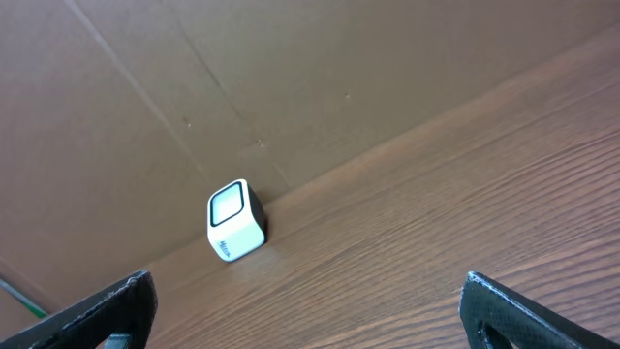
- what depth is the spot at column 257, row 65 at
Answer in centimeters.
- 57.0cm
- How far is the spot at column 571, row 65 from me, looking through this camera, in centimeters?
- 49.1cm
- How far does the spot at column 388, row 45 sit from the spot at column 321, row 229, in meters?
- 0.337m
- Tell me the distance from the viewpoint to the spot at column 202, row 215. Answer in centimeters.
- 72.0cm
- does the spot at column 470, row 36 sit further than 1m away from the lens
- nope
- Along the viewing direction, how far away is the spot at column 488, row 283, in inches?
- 3.3in
